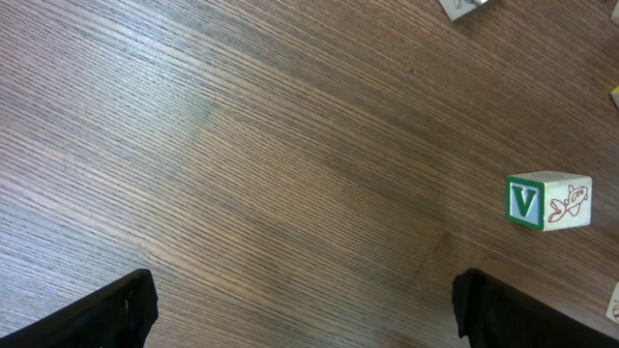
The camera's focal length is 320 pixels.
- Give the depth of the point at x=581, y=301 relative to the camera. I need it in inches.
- 8.9 in from the camera.
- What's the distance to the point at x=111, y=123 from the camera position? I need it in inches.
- It's 6.8 in away.
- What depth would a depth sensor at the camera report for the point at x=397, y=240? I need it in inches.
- About 8.0 in.
